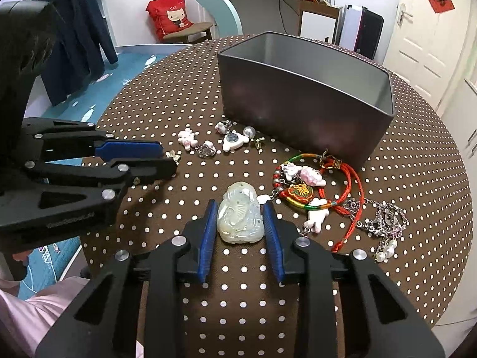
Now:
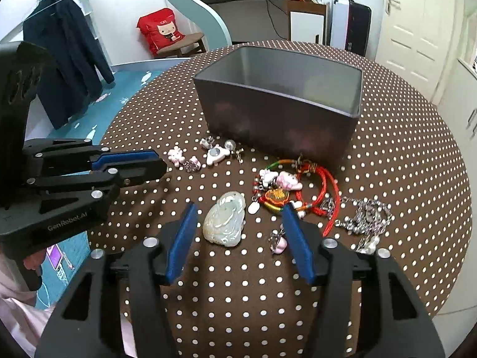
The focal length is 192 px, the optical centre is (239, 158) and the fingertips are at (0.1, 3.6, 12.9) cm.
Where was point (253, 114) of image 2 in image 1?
[278, 100]
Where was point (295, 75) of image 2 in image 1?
[320, 67]
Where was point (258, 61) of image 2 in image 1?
[283, 49]
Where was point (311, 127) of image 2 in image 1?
[339, 122]
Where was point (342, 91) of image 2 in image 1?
[368, 90]
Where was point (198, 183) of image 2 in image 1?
[212, 170]
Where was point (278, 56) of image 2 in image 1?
[304, 46]
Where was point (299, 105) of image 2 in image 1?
[331, 95]
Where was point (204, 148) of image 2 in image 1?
[220, 133]
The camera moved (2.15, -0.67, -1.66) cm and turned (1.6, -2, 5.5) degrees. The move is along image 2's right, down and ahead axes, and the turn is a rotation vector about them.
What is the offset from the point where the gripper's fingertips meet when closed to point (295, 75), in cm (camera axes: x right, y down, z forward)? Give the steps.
In image 1: (320, 67)
Lens distortion: too large to triangulate
Estimated depth ≈ 19.9 cm
Right of the camera ≈ 6.4 cm
Down from the camera ≈ -9.5 cm
From the fingertips = (right, down, depth) − fingertips = (6.4, -9.5, 19.9) − (0.1, 3.6, 12.9) = (6.3, -13.1, 7.0) cm
Would closing now pinch that exact spot? no
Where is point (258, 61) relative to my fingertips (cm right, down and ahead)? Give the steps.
In image 1: (283, 49)
Lens distortion: too large to triangulate
Estimated depth ≈ 21.1 cm
Right of the camera ≈ 2.3 cm
Down from the camera ≈ -11.7 cm
From the fingertips = (right, down, depth) − fingertips = (2.3, -11.7, 21.1) − (0.1, 3.6, 12.9) = (2.2, -15.3, 8.2) cm
Would closing now pinch that exact spot? no
